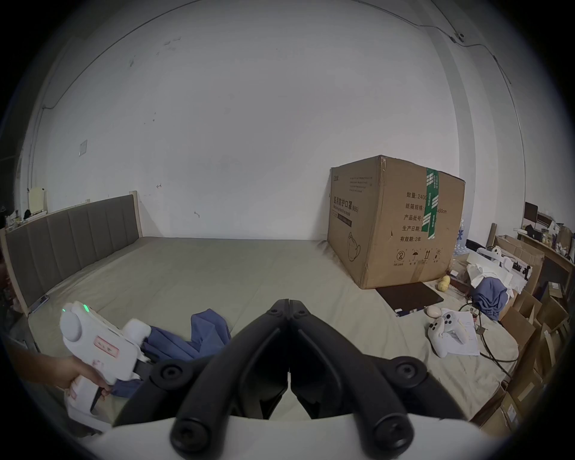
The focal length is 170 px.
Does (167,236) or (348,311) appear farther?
(167,236)

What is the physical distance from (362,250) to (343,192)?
0.37 metres

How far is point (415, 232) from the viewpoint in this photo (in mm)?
536

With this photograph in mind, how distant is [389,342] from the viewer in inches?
13.22

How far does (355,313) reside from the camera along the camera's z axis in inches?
18.34

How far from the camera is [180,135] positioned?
3.066 ft

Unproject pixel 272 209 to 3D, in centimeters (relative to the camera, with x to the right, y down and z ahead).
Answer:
(-9.6, -13.6, 111.5)

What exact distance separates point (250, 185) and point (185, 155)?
0.53m

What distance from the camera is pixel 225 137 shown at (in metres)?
0.97

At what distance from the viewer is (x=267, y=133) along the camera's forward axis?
3.203 feet

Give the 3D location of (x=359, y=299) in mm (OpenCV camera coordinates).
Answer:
(254, 243, 531)

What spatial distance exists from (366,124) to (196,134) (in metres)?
1.18

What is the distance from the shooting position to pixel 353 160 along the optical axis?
1.04 meters

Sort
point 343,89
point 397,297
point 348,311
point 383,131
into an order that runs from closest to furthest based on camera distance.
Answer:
point 348,311 → point 397,297 → point 343,89 → point 383,131

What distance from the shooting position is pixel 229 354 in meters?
0.06

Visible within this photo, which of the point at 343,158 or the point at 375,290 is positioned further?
the point at 343,158

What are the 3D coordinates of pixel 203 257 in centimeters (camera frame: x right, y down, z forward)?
(-43.8, 14.2, 81.6)

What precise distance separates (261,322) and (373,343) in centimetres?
43.1

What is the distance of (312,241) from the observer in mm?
1127

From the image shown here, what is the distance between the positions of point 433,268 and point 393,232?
0.34 m

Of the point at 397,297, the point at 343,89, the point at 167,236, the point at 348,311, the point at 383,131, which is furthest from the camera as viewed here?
the point at 167,236

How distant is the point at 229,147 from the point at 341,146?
2.423 feet

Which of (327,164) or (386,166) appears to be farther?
(327,164)
